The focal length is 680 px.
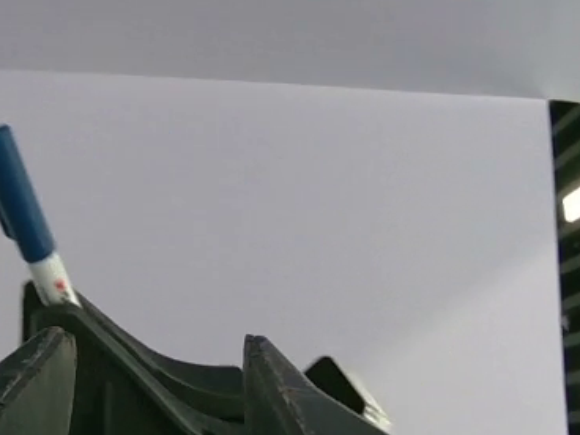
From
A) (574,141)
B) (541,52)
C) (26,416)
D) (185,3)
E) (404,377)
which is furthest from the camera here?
(574,141)

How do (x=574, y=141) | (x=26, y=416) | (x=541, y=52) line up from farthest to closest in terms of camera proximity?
(x=574, y=141)
(x=541, y=52)
(x=26, y=416)

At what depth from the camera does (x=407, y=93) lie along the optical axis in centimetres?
103.0

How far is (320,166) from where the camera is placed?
3.160 feet

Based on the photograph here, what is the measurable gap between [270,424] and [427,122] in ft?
3.116

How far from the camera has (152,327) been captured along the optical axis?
829 millimetres

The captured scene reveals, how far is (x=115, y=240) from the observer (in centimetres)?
86.1

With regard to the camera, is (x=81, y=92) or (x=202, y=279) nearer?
(x=202, y=279)

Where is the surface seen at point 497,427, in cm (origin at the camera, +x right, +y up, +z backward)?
(25.7, -26.7, -89.3)

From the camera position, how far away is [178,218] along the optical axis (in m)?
0.892

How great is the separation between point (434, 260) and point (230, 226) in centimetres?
27.6

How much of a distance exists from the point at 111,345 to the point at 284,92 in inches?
31.76

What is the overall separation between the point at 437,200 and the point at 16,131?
0.582 m

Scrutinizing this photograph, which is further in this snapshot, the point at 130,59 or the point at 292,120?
the point at 292,120

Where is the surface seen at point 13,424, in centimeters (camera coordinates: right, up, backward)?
(-4.0, -3.0, -9.3)

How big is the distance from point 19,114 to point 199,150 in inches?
9.90

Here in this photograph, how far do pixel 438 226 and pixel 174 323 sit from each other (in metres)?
0.385

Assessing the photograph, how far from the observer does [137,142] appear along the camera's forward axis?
92.0cm

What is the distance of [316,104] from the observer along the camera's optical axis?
993 mm

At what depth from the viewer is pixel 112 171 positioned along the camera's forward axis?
897 millimetres

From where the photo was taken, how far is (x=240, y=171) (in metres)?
0.936

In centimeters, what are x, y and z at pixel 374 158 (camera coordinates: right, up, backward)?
(11.1, 8.0, -98.3)

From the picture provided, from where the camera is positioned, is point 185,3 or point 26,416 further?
point 185,3
